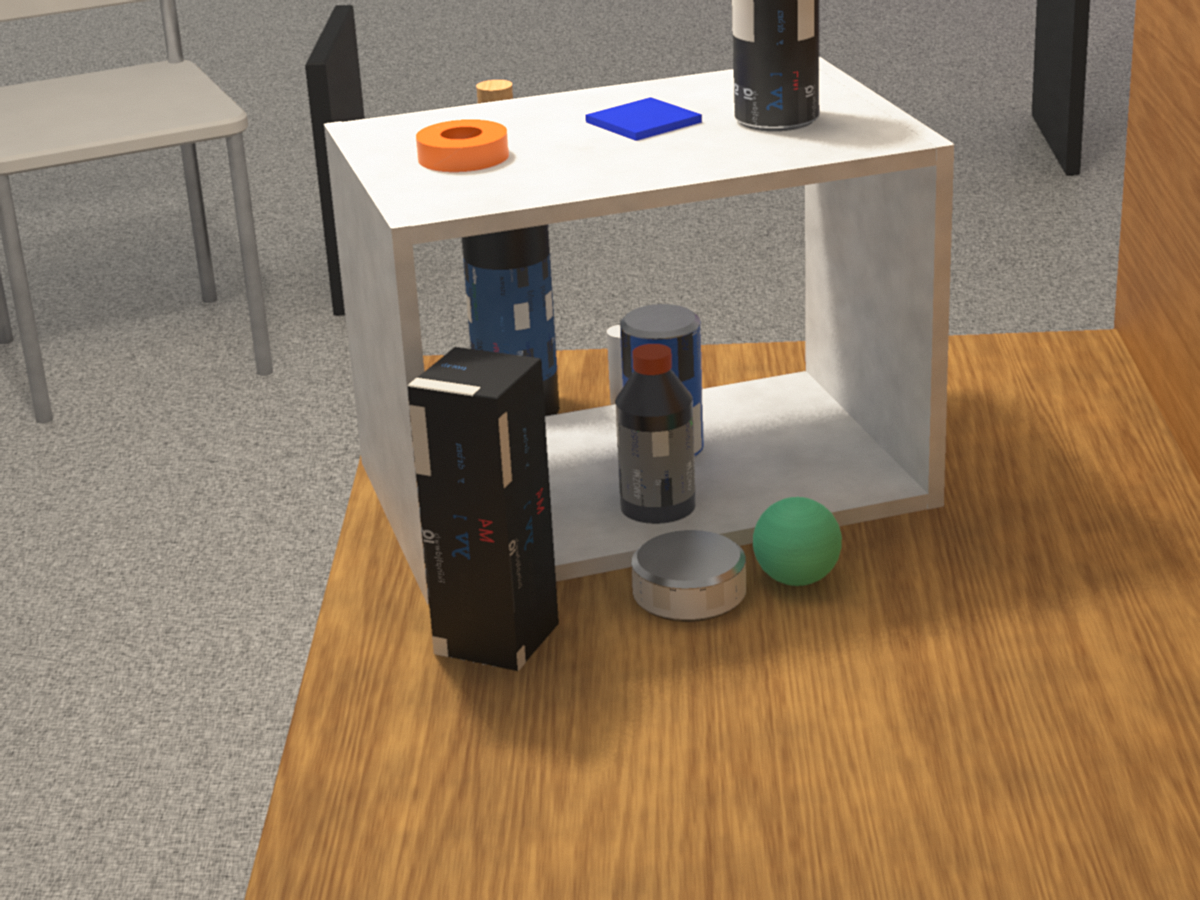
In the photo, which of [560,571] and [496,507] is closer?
[496,507]

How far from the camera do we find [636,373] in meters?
1.605

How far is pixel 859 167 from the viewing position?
4.981 ft

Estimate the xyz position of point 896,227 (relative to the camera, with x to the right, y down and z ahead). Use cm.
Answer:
(23.3, -17.5, 162.7)

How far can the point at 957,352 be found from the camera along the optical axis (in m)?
1.936

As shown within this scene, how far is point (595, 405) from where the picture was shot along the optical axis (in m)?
1.870

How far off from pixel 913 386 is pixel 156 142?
1.986m

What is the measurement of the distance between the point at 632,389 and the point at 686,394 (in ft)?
0.142

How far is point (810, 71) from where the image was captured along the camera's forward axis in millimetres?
1568

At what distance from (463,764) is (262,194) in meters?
3.209

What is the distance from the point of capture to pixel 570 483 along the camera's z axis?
1.705 meters

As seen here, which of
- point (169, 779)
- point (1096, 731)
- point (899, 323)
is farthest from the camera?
point (169, 779)

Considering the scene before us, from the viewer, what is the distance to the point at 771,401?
5.995 ft

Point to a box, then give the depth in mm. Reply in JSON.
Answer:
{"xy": [485, 505], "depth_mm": 1424}

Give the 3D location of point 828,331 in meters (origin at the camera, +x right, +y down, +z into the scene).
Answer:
(0.199, -0.103, 1.809)

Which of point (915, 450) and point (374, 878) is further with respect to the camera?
point (915, 450)

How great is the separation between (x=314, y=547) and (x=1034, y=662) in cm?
171.9

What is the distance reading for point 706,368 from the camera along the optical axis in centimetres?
193.1
